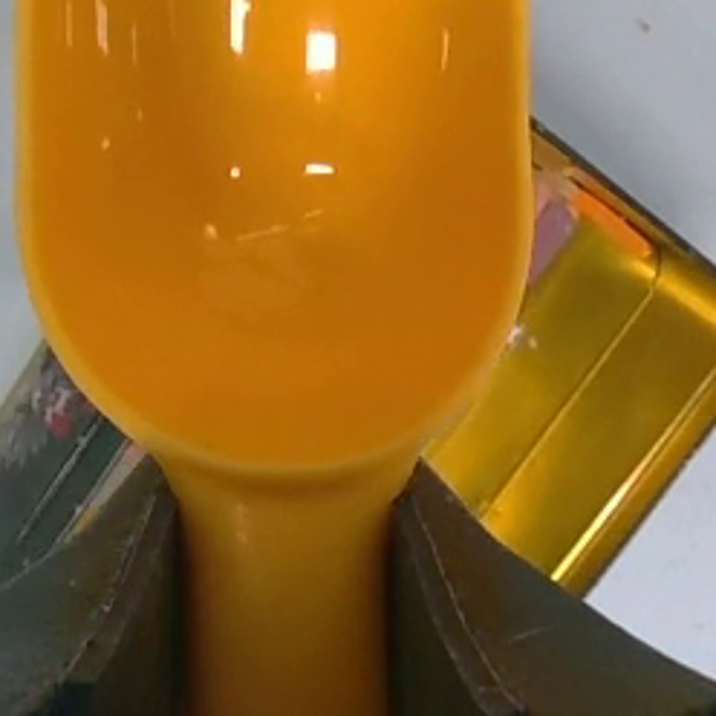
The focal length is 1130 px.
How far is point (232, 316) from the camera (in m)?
0.115
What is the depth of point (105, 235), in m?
0.114
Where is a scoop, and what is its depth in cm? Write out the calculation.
Location: (278, 177)
Edge pixels: (44, 321), (512, 321)
Span in the image = 512 - 44 = 468 px
Real span ≈ 4.5 cm
Distance = focal length · real span / span in the image = 1130 · 4.5 / 468 = 10.9 cm
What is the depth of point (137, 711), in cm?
8.5
